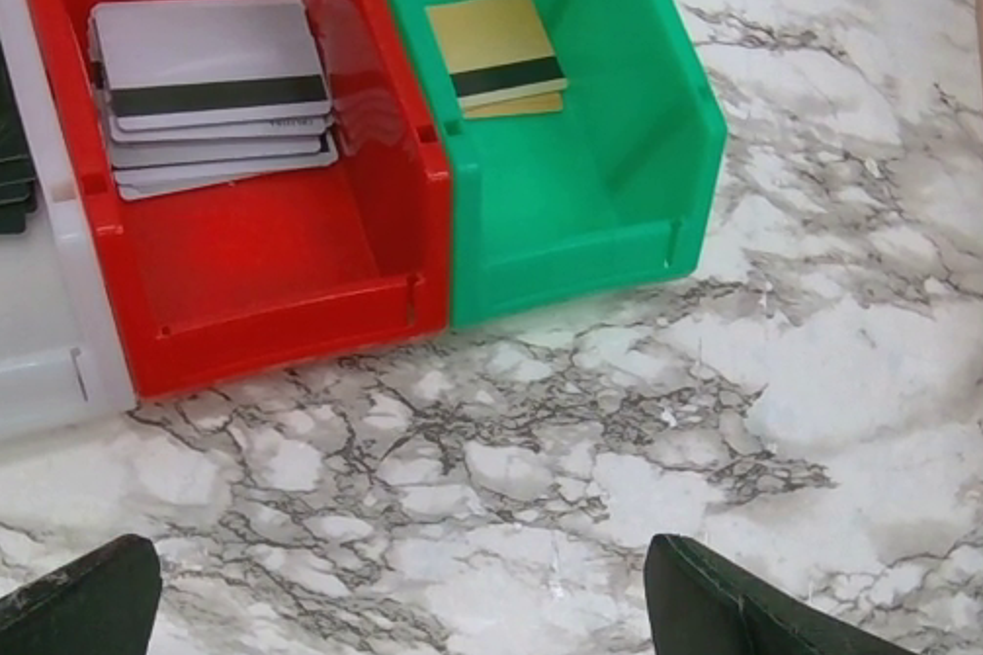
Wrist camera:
Question: To line up with the red bin at (280, 270), should the gripper head left or head right?
Answer: Left.

Question: In the picture, would the green bin at (585, 182) be moved right or left to get to the red bin at (280, 270)?
Answer: Left.

Question: Along the gripper's pointing axis, does a displacement of 53 cm bring the fingertips beyond the plane level with the green bin at (585, 182)? True or false?
Answer: True.

